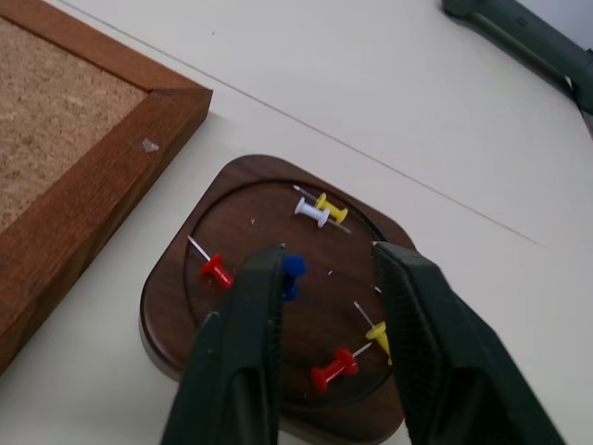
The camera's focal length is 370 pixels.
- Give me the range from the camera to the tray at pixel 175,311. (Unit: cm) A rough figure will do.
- 11 cm
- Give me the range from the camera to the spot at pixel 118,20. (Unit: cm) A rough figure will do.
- 18 cm
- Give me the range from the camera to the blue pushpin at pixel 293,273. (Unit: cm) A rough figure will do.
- 11 cm
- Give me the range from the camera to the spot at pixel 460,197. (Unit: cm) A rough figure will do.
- 22 cm
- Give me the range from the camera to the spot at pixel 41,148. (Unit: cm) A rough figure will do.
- 12 cm
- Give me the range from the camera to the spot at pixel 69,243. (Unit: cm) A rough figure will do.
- 10 cm
